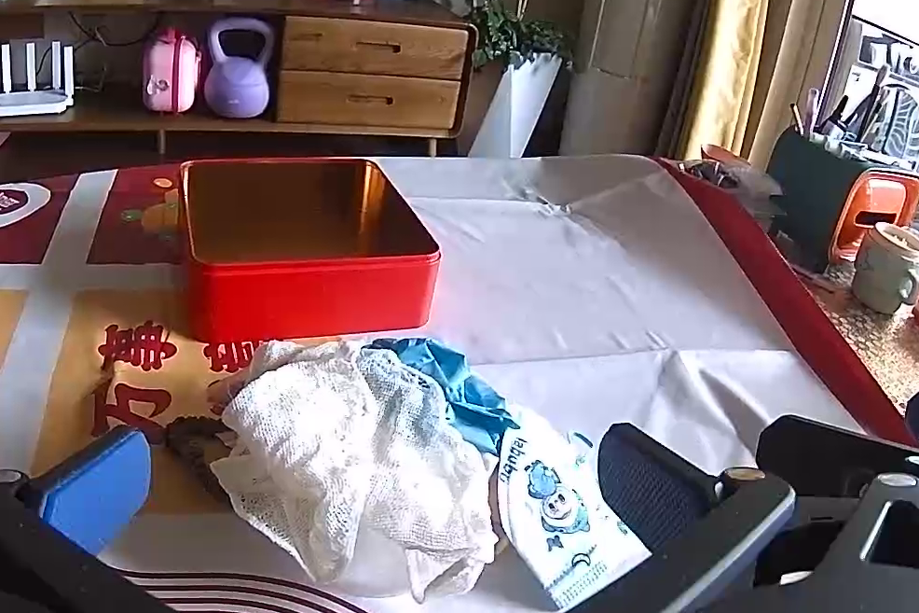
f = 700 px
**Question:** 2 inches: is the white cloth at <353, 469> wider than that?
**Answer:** yes

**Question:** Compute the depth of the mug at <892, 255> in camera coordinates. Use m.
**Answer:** 0.61 meters

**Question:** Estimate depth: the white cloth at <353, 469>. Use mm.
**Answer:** 290 millimeters

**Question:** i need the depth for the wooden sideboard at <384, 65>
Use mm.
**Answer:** 1774 millimeters

